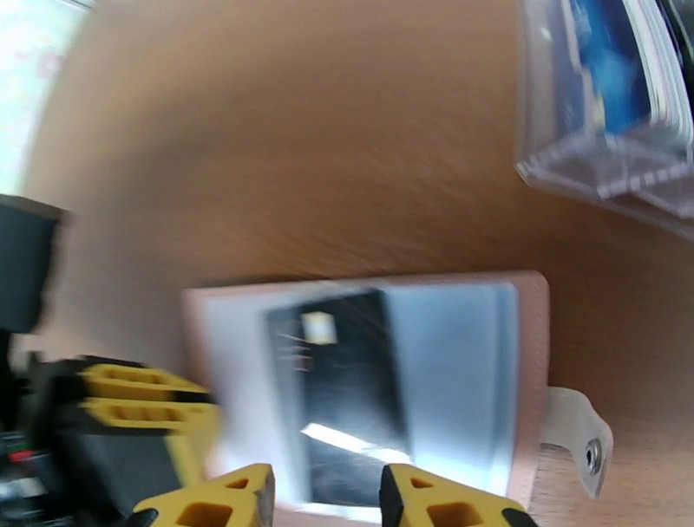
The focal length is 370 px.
Question: Would the spot at (487,297) be farther from the viewpoint than the black card near (343,389)?
(a) Yes
(b) No
Answer: b

Question: which of the spot at (306,418) and the holder near (534,363) does the camera see from farther away
(a) the spot at (306,418)
(b) the holder near (534,363)
Answer: a

Question: How far away from the viewer does the spot at (490,392) sit?
(a) 7.1cm
(b) 20.3cm
(c) 12.0cm
Answer: c

Question: How much distance separates the camera from the spot at (122,242)?
(a) 10.1cm
(b) 42.4cm
(c) 87.1cm
(d) 20.7cm
Answer: d

Question: Which of these is closer to the viewer: the spot at (529,458) or the spot at (600,145)?
(a) the spot at (529,458)
(b) the spot at (600,145)
Answer: b

Question: The spot at (493,80) — depth?
(a) 25.2cm
(b) 12.1cm
Answer: b

